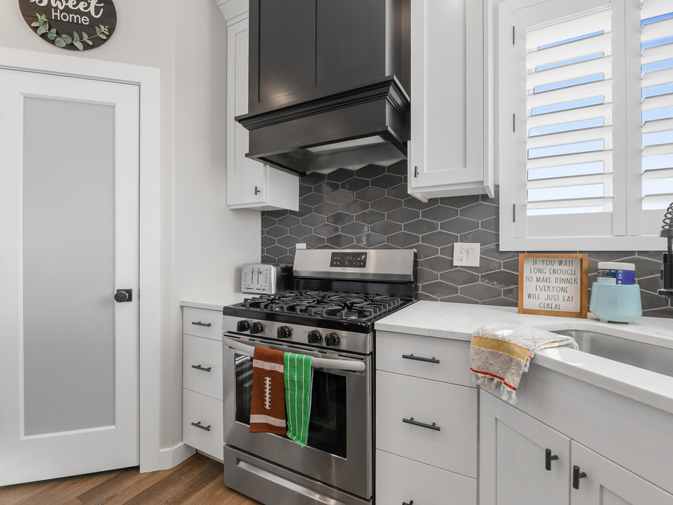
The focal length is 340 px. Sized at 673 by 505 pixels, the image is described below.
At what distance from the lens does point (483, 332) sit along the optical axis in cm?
114

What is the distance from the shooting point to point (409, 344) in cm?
134

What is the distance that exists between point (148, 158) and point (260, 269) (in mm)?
901

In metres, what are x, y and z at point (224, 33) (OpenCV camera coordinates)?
(-0.75, -1.46, 2.31)

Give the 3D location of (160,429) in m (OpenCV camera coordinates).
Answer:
(-0.98, 0.99, 1.94)

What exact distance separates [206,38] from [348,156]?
1167 mm

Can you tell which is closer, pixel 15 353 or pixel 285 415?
pixel 285 415

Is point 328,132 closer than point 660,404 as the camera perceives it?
No

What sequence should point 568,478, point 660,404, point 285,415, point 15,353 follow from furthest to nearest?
1. point 15,353
2. point 285,415
3. point 568,478
4. point 660,404

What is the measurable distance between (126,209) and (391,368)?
163 cm

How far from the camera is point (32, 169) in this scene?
1.79 metres

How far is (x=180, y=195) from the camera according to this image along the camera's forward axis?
2031 mm

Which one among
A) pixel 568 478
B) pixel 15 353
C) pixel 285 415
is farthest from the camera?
pixel 15 353

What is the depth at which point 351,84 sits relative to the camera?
1.64 m

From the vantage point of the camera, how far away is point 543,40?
163cm

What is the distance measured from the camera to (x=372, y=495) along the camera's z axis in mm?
1409

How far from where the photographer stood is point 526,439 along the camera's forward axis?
1049 millimetres

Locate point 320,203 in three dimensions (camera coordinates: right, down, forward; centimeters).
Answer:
(-11, -34, 237)

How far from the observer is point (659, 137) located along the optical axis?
141cm

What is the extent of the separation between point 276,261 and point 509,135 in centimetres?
169

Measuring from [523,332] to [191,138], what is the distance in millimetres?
2028

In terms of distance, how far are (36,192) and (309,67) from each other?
61.3 inches

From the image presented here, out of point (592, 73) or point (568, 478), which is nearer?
point (568, 478)
